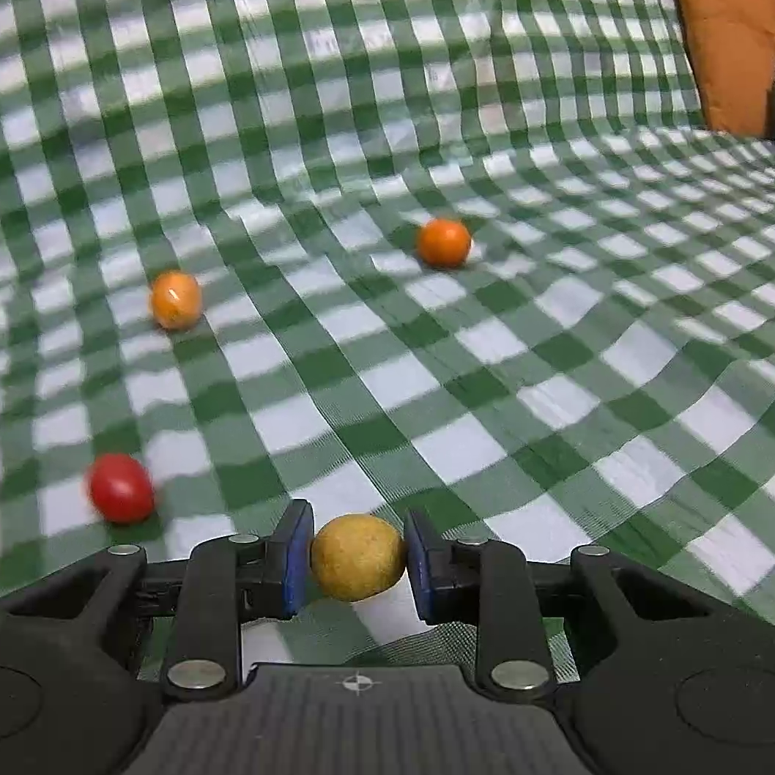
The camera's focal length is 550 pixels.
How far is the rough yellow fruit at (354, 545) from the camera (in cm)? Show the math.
Real size ≈ 2.1 cm
Edges: (343, 515), (372, 595)
Apparent size = sqrt((372 - 343)^2 + (595 - 515)^2) = 85 px
Distance from the camera = focal length * real size / apparent size = 550 * 2.1 / 85 = 13.6 cm
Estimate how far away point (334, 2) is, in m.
0.46
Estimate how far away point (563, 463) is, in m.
0.22
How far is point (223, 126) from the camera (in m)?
0.47
